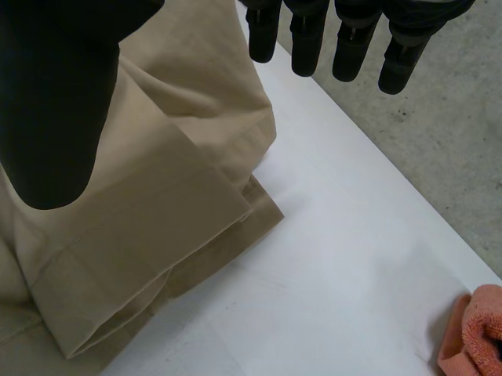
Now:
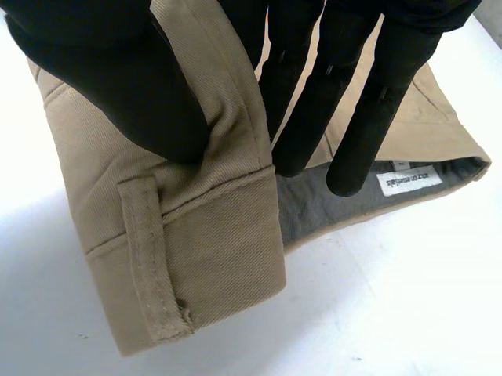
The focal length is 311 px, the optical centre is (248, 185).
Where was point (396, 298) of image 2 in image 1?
out of view
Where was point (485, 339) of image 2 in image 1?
out of view
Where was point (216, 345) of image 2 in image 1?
out of view
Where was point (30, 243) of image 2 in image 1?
out of view
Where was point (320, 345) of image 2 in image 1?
out of view
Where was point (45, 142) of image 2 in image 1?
out of view
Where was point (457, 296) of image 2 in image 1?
out of view
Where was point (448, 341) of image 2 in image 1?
out of view
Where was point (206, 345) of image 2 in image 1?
out of view
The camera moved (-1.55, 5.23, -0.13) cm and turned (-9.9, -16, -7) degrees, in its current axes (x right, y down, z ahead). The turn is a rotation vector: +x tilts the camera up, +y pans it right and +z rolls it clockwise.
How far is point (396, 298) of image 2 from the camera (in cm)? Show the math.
Match in image 1: out of view, so can't triangulate
Estimated depth ~ 20.1 cm
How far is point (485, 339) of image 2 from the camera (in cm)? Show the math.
Match in image 1: out of view, so can't triangulate
Estimated depth ~ 21.4 cm
